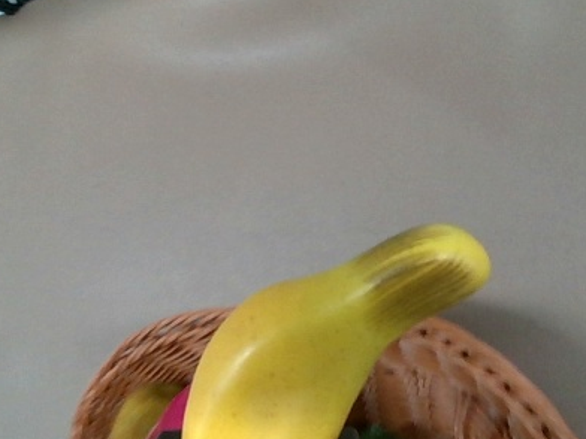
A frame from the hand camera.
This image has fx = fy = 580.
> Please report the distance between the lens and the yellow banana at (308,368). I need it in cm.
Close to 13.1 centimeters.
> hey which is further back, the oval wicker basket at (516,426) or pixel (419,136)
Pixel (419,136) lies farther out.
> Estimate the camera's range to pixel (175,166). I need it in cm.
Pixel (175,166) sits about 44.7 centimeters away.
